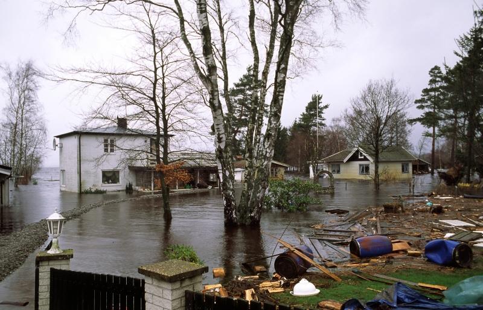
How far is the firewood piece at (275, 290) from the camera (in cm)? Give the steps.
Edges: (267, 290), (284, 290)
Actual size ~ 30.4 cm
Apparent size = 284 - 267 = 17 px
Focal length ~ 370 px
Distance = focal length * actual size / apparent size = 370 * 30.4 / 17 = 661.6 cm
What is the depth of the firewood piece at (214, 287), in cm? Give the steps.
Edges: (203, 287), (222, 285)
Actual size ~ 33.5 cm
Apparent size = sqrt((222 - 203)**2 + (287 - 285)**2) = 19 px
Distance = focal length * actual size / apparent size = 370 * 33.5 / 19 = 652.4 cm
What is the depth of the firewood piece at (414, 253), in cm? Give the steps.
Edges: (407, 252), (422, 253)
Actual size ~ 36.3 cm
Apparent size = sqrt((422 - 407)**2 + (253 - 252)**2) = 15 px
Distance = focal length * actual size / apparent size = 370 * 36.3 / 15 = 895.4 cm
